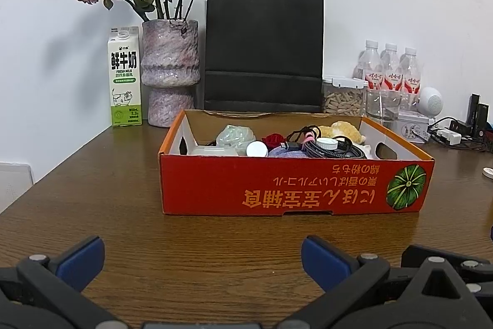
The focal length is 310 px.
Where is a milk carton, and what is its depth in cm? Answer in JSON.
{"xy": [125, 76], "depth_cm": 68.3}
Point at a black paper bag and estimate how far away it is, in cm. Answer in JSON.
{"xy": [264, 45], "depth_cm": 61.9}
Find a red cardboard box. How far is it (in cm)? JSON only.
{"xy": [293, 189], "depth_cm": 32.0}
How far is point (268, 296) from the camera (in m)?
0.224
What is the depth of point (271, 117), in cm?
52.3
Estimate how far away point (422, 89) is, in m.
0.675
